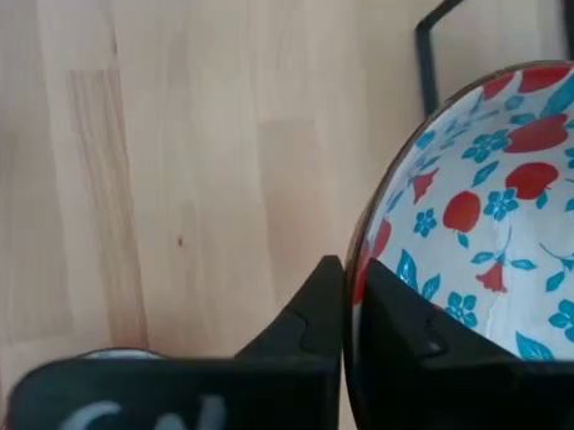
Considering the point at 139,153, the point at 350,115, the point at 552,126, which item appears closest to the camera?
the point at 552,126

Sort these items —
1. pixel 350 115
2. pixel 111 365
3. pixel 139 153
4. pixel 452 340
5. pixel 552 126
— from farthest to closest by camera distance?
pixel 350 115 → pixel 139 153 → pixel 552 126 → pixel 452 340 → pixel 111 365

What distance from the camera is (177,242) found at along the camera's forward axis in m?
0.302

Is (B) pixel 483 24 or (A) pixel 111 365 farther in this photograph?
(B) pixel 483 24

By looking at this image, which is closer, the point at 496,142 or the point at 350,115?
the point at 496,142

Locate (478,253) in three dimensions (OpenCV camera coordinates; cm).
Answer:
(6.8, 1.4, 13.8)

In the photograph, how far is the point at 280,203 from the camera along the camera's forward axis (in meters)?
0.318

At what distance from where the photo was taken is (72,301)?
0.944 feet

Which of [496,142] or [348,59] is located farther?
[348,59]

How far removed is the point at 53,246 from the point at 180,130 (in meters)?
0.119

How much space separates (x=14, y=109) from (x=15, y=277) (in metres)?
0.114

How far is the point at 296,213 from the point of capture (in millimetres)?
321

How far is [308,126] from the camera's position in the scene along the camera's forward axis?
324 mm

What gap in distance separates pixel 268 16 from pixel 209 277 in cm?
20.9

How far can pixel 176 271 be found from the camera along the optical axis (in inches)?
11.87

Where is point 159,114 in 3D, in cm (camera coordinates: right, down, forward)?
(-9.3, -7.4, 30.0)

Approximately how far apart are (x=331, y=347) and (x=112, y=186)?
0.269 m

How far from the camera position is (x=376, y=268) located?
0.306 ft

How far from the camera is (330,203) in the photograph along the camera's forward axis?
0.327m

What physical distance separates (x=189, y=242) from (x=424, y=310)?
0.823 ft

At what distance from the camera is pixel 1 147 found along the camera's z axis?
279 mm

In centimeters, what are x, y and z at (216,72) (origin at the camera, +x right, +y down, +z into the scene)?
(-5.3, -10.8, 30.9)

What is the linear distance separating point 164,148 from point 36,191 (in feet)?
0.290
